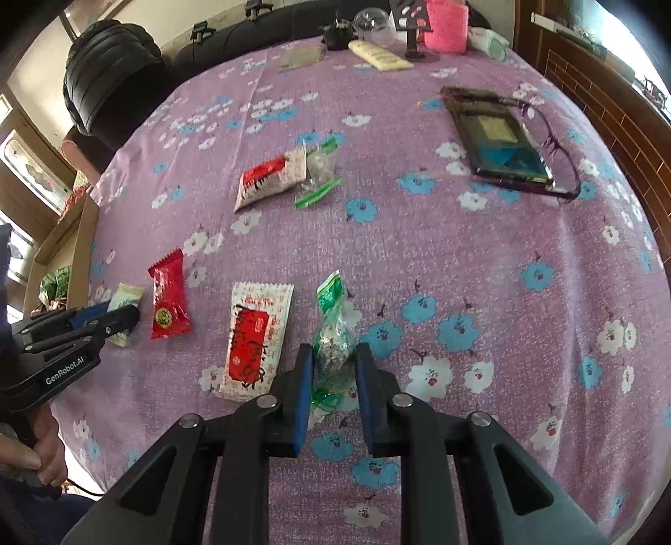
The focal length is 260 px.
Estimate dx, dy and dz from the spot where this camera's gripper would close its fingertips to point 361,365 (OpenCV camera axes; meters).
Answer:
(0.009, -0.004, -0.030)

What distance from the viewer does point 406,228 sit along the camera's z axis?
0.155 metres

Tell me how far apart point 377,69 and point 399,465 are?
417 millimetres

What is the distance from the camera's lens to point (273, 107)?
258mm

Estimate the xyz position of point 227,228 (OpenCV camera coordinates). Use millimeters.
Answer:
(-84, -43, 187)

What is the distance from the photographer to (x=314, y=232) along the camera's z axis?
167mm

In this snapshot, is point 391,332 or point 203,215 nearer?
point 391,332

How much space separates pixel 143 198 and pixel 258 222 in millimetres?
207

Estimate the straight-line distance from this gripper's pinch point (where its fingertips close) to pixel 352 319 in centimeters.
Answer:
2.1

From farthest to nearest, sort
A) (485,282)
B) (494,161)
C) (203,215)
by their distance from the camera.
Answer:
(203,215) → (494,161) → (485,282)

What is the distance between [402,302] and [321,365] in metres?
0.056

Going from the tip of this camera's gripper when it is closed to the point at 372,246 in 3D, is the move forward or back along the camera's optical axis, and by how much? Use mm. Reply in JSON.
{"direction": "forward", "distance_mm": 26}

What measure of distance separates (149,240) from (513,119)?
15.19 inches

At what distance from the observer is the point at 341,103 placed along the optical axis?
0.763 ft

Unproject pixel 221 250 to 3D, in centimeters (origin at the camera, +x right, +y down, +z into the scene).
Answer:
(-8.4, -2.5, 17.8)

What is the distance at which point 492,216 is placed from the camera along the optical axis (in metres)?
0.144

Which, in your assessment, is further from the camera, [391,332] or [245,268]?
[245,268]

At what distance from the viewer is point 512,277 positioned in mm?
125

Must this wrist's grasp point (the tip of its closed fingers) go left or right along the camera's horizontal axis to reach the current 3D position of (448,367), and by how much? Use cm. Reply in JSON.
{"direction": "right", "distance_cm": 5.6}

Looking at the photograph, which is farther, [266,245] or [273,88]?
[273,88]

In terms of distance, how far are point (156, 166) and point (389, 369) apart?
38.4 cm

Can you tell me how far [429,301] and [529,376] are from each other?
7.1 cm

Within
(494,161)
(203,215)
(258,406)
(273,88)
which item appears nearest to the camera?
(258,406)

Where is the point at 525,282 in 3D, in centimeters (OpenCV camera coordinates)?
(11.2, 0.0, 12.1)

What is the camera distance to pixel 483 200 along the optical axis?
0.151 metres

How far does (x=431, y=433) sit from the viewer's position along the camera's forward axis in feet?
0.198

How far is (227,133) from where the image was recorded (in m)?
0.254
